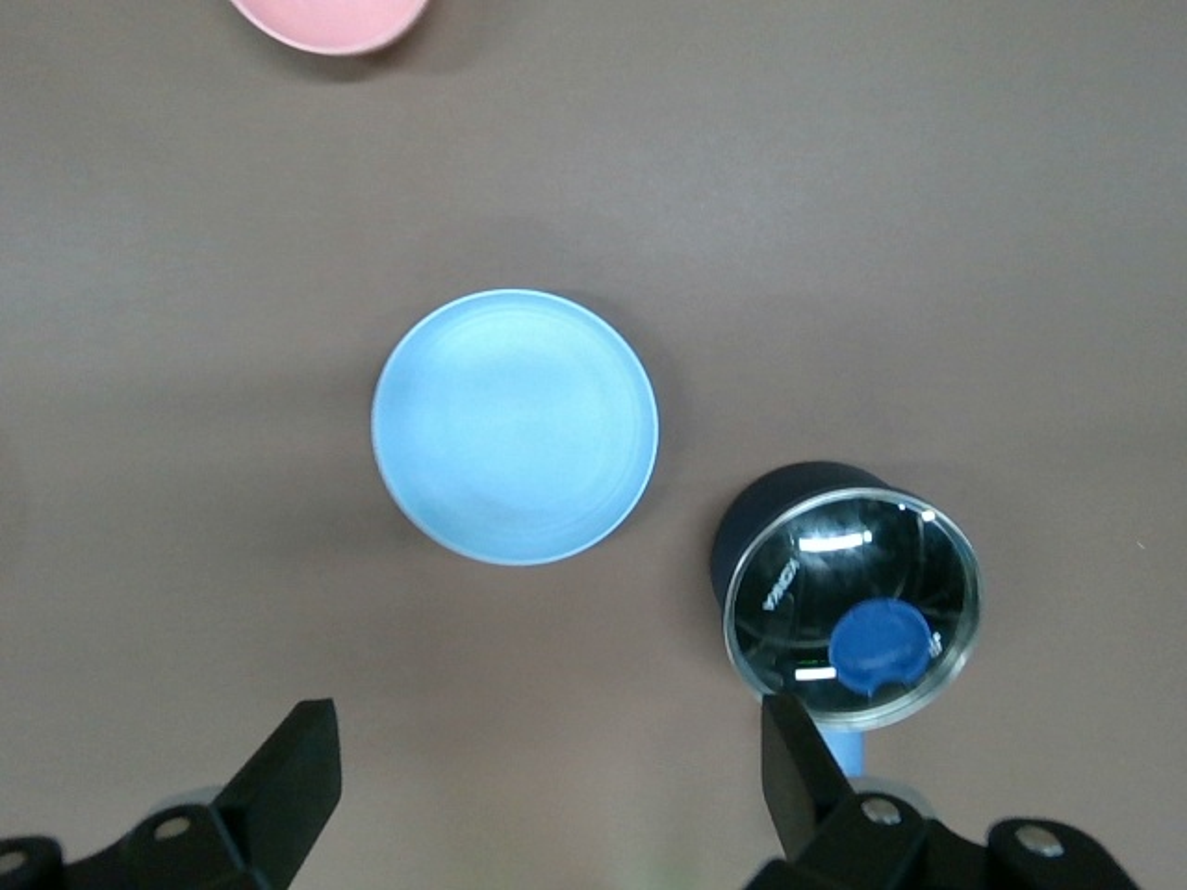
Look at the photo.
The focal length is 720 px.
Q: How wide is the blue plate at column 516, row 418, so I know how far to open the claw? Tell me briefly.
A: The blue plate at column 516, row 418 is roughly 7.8 inches across.
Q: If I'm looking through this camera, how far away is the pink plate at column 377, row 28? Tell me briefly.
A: The camera is separated from the pink plate at column 377, row 28 by 17.5 inches.
